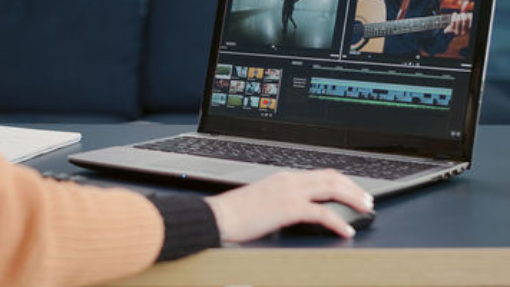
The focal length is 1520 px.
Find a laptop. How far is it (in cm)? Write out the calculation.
Pixel: (337, 69)
Edges: (70, 160), (492, 17)
Size in the image = √((492 − 70)² + (160 − 17)²) = 446 px
Actual size ≈ 55.7 cm
Distance from the camera = focal length × actual size / size in the image = 1520 × 55.7 / 446 = 189.8 cm
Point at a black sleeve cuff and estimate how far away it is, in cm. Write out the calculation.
Pixel: (185, 226)
Edges: (174, 195), (196, 251)
Size in the image = √((196 − 174)² + (251 − 195)²) = 60 px
Actual size ≈ 6.0 cm
Distance from the camera = focal length × actual size / size in the image = 1520 × 6.0 / 60 = 152.0 cm
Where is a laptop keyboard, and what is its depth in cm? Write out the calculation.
Pixel: (287, 157)
Edges: (135, 145), (430, 168)
Size in the image = √((430 − 135)² + (168 − 145)²) = 296 px
Actual size ≈ 35.6 cm
Distance from the camera = focal length × actual size / size in the image = 1520 × 35.6 / 296 = 182.8 cm
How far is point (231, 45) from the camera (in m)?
1.993
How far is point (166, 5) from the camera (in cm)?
369.1
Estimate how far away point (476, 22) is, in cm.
183.3
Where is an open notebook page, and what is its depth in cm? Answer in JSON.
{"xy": [17, 141], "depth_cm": 198.5}
